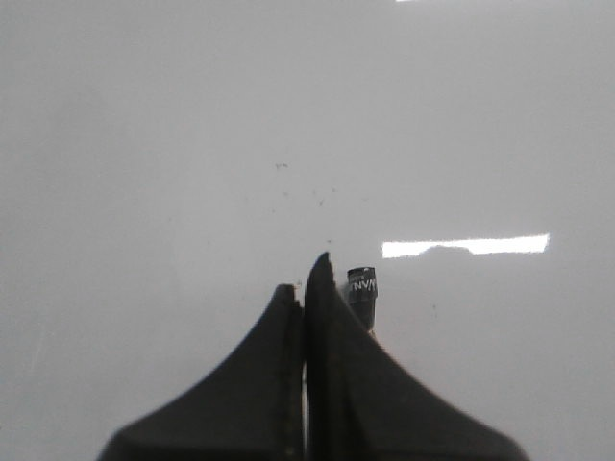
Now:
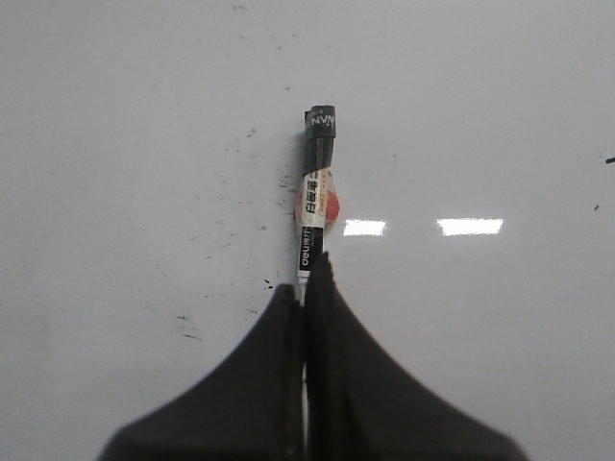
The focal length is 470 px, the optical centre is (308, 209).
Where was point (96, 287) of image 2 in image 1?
hidden
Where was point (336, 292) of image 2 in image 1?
on the gripper
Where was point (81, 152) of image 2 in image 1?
[143, 309]
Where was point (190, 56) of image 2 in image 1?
[239, 215]
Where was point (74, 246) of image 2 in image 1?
[140, 398]
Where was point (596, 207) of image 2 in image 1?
out of view
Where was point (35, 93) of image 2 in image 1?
[102, 255]
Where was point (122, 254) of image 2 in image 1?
hidden
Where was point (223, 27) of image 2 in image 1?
[268, 186]
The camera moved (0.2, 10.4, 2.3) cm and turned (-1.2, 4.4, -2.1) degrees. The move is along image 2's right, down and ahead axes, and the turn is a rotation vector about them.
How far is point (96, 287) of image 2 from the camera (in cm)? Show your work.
Match in image 1: hidden, so can't triangulate
Depth by eye ≈ 32.3 cm
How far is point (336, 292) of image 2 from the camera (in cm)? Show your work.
Match in image 1: it moves with the camera, so can't triangulate
Depth by eye ≈ 11.2 cm
